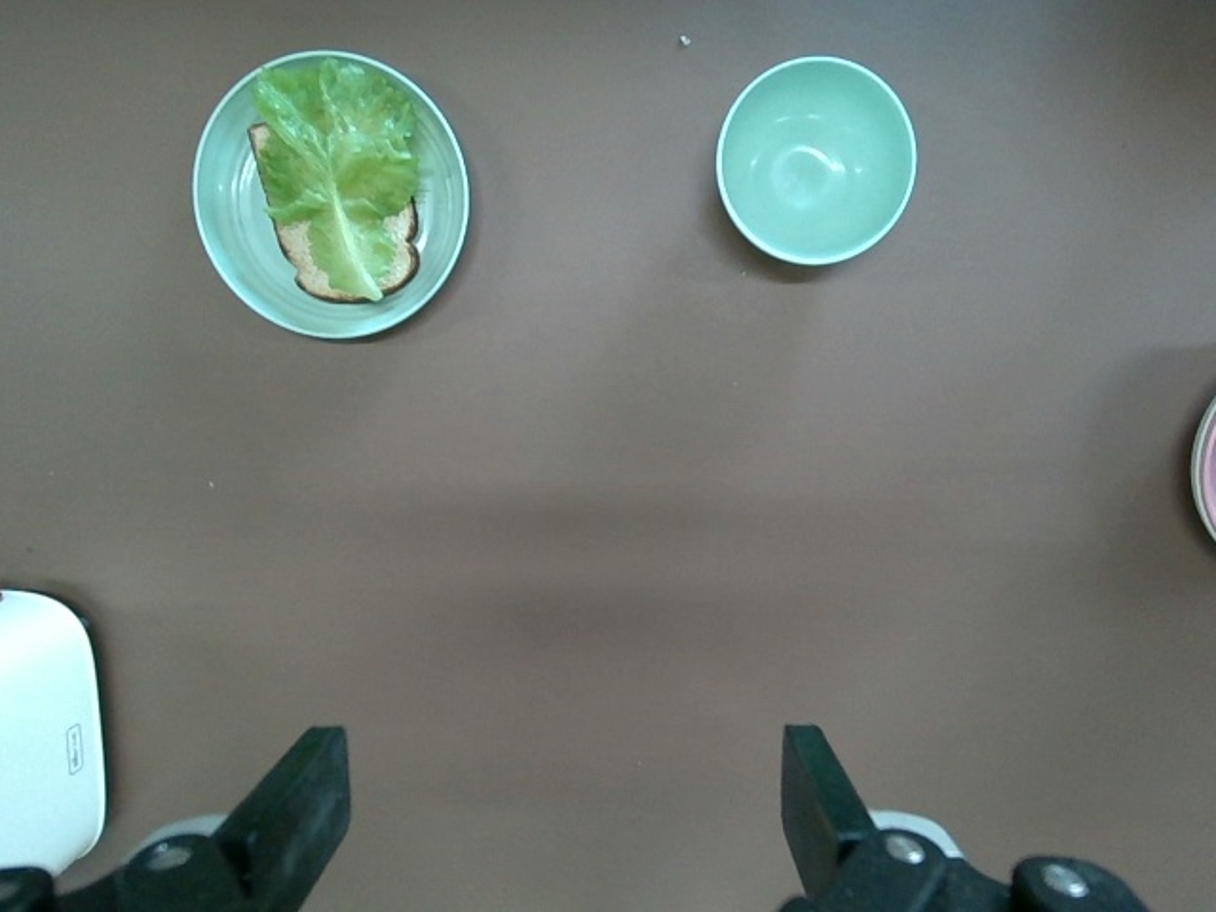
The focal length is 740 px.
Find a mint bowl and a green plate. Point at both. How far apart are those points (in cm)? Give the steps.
Mint bowl: at (817, 158), depth ≈ 52.9 cm
Green plate: at (213, 189), depth ≈ 53.2 cm
Offset in the image plane ≈ 43.9 cm
Depth offset = 53.2 − 52.9 = 0.3 cm
Straight-line distance = √(offset in the image plane² + depth offset²) = √(43.9² + 0.3²) = 43.9 cm
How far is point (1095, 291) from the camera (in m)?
0.550
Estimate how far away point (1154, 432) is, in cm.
56.3
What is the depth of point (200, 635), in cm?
59.5
